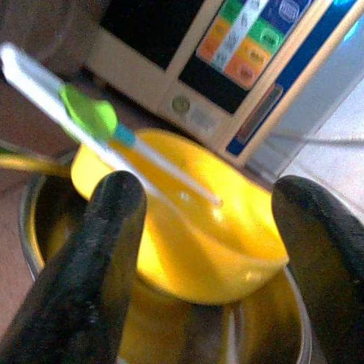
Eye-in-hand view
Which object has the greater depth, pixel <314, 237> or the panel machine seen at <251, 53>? The panel machine seen at <251, 53>.
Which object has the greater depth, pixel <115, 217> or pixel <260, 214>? Pixel <260, 214>.
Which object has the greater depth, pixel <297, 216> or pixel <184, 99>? Pixel <184, 99>.
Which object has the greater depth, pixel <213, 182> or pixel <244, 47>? Pixel <244, 47>.
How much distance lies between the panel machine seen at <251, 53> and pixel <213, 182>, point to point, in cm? 14.6 centimeters.
